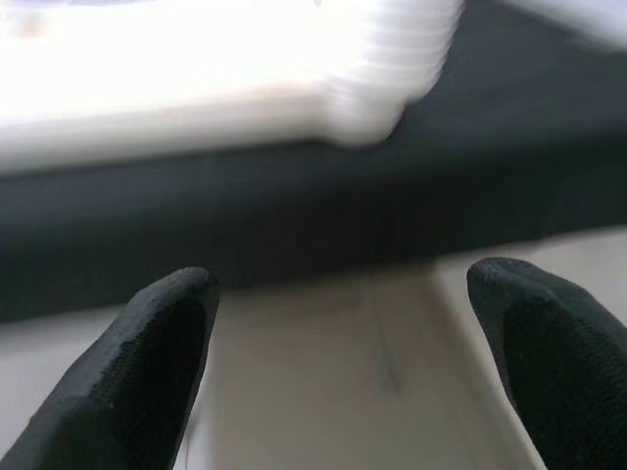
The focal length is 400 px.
How far off is the spot at (274,165) from whoever took this picture?
~18.5 centimeters
Give me the direct distance from the spot at (339,193) to the spot at (221,191).
~5.5 centimeters
How far does the spot at (274,165) sit from the spot at (124,212)?
~6.7 centimeters
